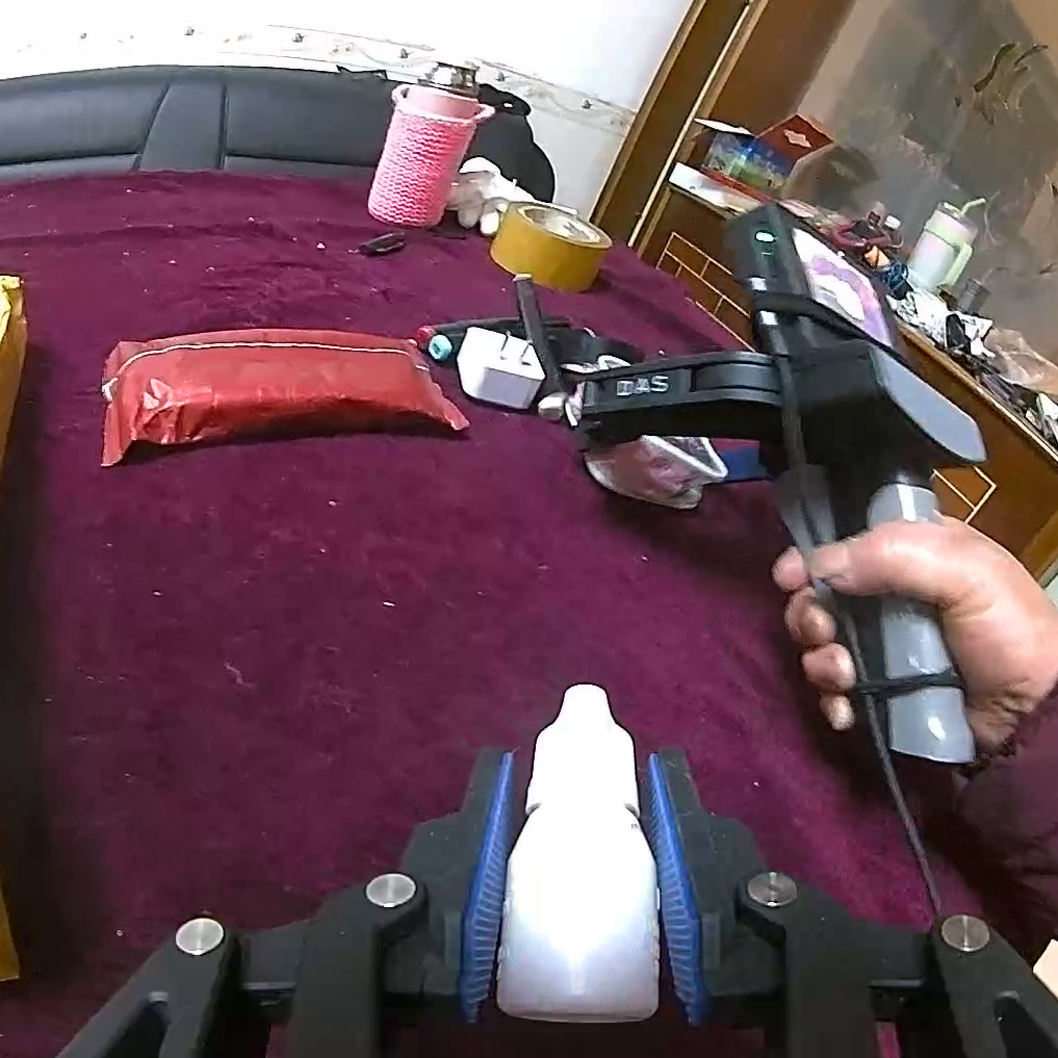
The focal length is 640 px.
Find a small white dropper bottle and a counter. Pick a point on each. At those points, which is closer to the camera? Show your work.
Small white dropper bottle: pixel (582, 879), depth ≈ 9.1 cm
Counter: pixel (335, 577), depth ≈ 21.0 cm
Compare the depths: 9.1 < 21.0
Answer: small white dropper bottle
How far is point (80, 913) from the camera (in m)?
0.104
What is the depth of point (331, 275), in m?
0.394
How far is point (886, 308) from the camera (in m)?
0.237
